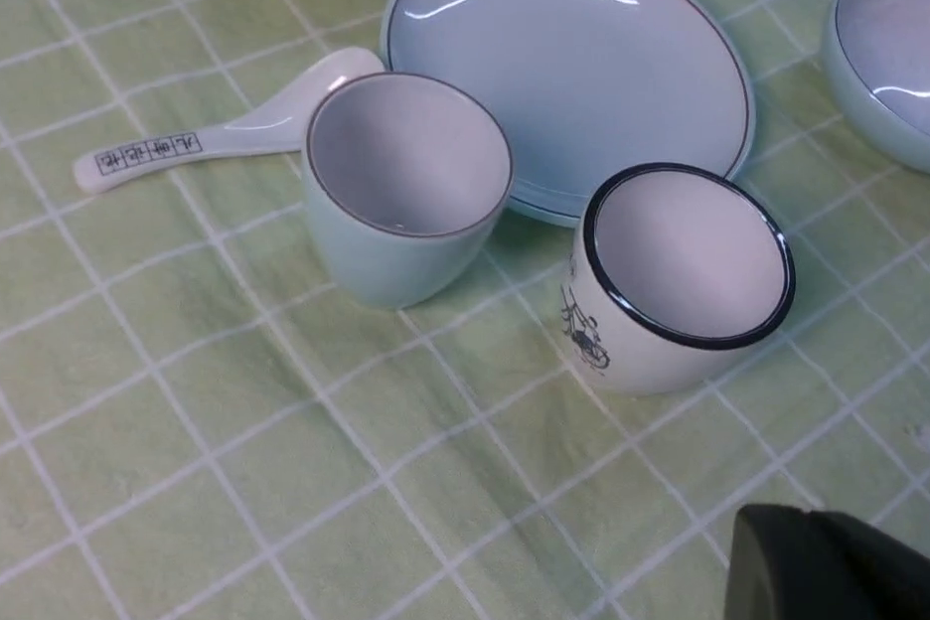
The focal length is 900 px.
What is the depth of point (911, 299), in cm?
42.3
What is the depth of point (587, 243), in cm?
30.4
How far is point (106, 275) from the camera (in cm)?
34.3
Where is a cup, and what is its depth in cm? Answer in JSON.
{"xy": [681, 281], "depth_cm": 34.4}
